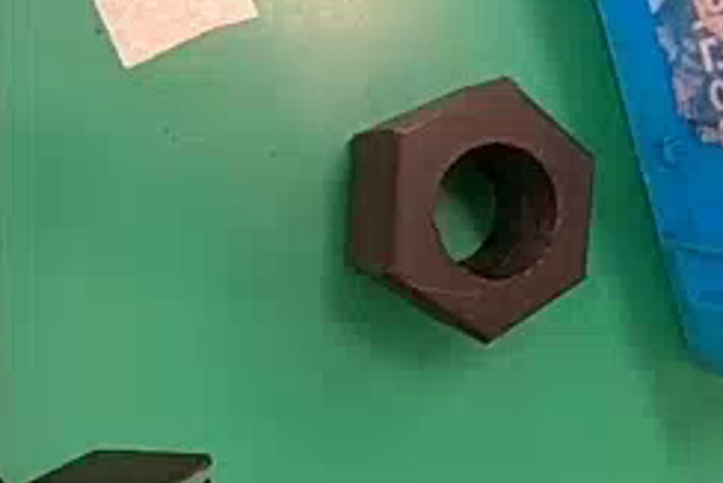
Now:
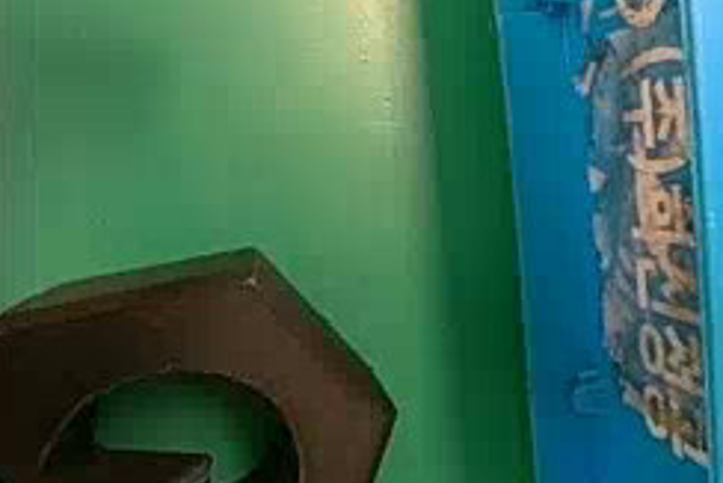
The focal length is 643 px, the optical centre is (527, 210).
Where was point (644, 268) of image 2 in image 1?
[707, 44]
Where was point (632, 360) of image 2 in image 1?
[706, 109]
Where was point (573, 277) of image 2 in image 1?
[650, 73]
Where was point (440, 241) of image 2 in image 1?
[559, 68]
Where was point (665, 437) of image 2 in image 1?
out of view
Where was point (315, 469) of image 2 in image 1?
[563, 193]
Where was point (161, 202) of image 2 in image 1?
[395, 71]
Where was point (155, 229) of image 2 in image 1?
[395, 89]
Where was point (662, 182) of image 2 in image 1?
out of view
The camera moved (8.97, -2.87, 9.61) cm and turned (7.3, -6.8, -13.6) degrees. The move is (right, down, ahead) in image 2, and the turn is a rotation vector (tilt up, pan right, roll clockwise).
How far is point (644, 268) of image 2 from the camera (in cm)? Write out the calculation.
Match in image 1: (707, 44)
Lens distortion: small
With the camera's turn undone = (707, 44) rotated by (-7.3, 6.8, 13.6) degrees = (813, 180)
Disparity in x = 813 - 644 = 169 px
Pixels from centre = 813 - 527 = 286 px
Depth = (focal length * move right - pixels from centre * move ahead) / disparity = (643 * 8.97 - 286 * 9.61) / 169 = (5767.71 - 2748.46) / 169 = 3019.25 / 169 = 17.9 cm
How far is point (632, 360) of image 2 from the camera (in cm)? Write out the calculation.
Match in image 1: (706, 109)
Lens distortion: small
With the camera's turn undone = (706, 109) rotated by (-7.3, 6.8, 13.6) degrees = (799, 244)
Disparity in x = 799 - 632 = 167 px
Pixels from centre = 799 - 527 = 272 px
Depth = (focal length * move right - pixels from centre * move ahead) / disparity = (643 * 8.97 - 272 * 9.61) / 167 = (5767.71 - 2613.92) / 167 = 3153.79 / 167 = 18.9 cm
